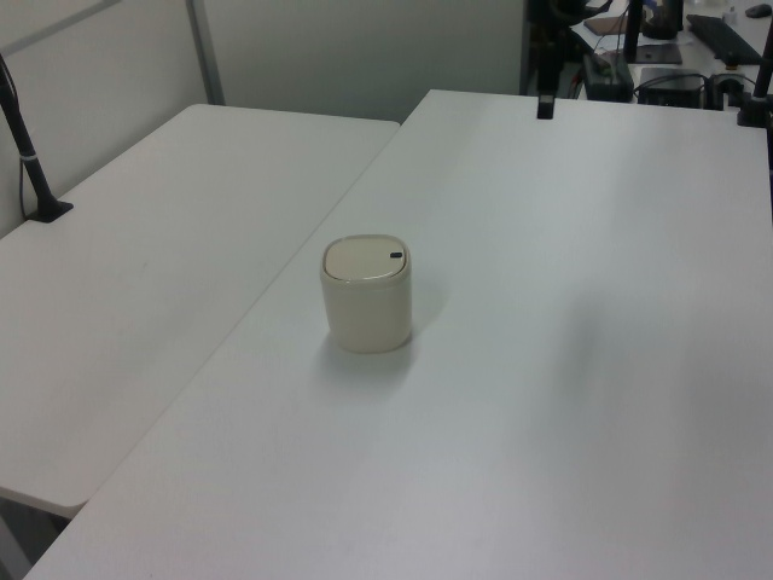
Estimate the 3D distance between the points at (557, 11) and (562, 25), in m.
0.019
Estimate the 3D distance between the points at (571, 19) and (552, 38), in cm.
3.1
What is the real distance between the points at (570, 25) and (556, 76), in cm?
6.7
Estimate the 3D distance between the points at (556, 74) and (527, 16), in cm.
8.9
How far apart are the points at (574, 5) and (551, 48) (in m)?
0.062
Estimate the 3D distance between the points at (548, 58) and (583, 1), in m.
0.086
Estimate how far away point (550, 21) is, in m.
0.918
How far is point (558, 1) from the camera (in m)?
0.904
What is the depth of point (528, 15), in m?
0.936
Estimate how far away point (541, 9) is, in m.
0.916
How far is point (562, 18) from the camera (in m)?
0.914
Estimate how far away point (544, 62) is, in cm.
91.6
